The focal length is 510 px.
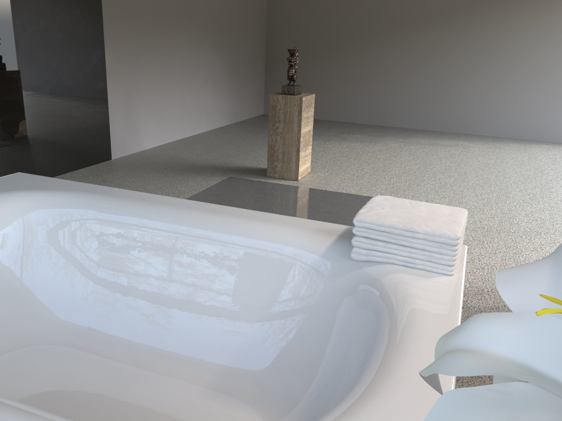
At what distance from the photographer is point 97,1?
4.30 m

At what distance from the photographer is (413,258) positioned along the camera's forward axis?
1521mm

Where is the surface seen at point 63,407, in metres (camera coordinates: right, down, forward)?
(-0.67, 0.61, 1.59)

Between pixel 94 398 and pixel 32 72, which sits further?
pixel 32 72

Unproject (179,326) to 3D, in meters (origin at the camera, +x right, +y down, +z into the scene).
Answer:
(-0.36, 0.41, 1.84)

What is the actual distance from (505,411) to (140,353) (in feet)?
5.83

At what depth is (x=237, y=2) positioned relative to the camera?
665 centimetres

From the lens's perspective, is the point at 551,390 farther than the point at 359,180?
No

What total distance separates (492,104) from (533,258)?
14.7 ft

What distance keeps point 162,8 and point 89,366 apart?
4267 mm

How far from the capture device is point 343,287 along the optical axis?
63.8 inches

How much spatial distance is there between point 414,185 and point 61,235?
307 centimetres

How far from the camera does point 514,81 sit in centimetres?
667

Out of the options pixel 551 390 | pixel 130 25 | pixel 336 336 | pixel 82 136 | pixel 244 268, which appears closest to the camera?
pixel 551 390

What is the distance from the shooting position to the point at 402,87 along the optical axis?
23.6ft

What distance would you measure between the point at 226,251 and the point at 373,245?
546mm

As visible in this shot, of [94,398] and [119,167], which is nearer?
[94,398]

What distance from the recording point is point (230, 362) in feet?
5.73

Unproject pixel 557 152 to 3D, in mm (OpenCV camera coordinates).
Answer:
(3238, -678, 6027)

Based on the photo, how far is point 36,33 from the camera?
148 inches

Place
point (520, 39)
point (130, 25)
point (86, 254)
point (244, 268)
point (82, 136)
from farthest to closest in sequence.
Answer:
point (520, 39) > point (130, 25) > point (82, 136) > point (86, 254) > point (244, 268)

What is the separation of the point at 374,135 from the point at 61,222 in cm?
509

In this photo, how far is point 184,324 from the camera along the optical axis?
6.03 feet
